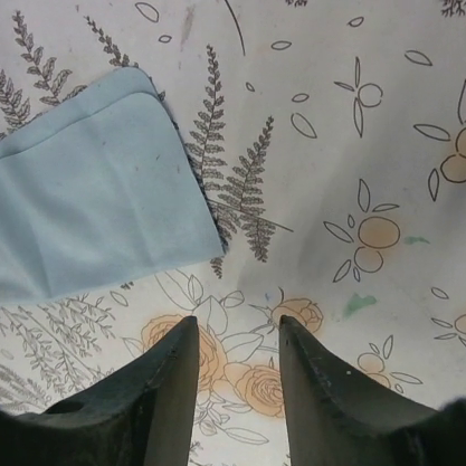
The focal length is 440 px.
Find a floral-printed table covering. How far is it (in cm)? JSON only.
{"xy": [391, 153], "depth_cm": 12.9}
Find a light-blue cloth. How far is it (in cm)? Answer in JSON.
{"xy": [84, 201], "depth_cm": 17.2}
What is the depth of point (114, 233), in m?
0.174
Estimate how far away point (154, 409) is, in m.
0.079
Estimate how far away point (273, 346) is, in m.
0.173
